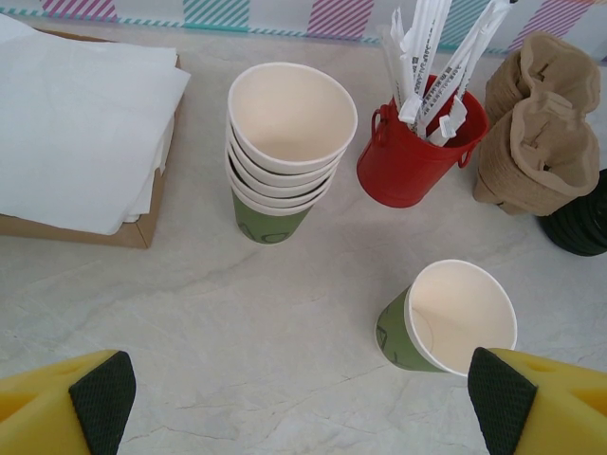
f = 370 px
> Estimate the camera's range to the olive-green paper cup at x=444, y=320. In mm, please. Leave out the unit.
371
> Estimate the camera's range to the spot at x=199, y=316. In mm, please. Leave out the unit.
348
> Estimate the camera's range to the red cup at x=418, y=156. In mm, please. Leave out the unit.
354
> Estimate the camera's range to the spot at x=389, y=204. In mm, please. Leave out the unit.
435
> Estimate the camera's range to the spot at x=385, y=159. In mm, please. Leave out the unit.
386
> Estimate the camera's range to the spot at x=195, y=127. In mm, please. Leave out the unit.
436
